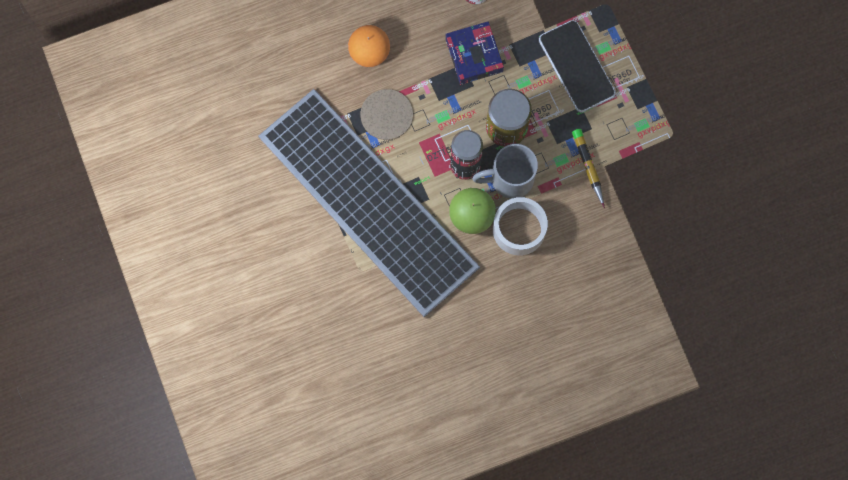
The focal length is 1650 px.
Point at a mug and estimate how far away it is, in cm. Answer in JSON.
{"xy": [511, 171], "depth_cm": 288.3}
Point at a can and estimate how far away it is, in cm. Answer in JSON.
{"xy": [508, 117], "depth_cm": 279.5}
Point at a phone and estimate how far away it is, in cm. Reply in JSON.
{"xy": [577, 66], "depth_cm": 292.3}
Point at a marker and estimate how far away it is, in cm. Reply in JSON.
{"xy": [588, 164], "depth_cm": 287.4}
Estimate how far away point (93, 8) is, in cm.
311.7
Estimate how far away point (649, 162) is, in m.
3.706
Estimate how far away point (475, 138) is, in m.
2.761
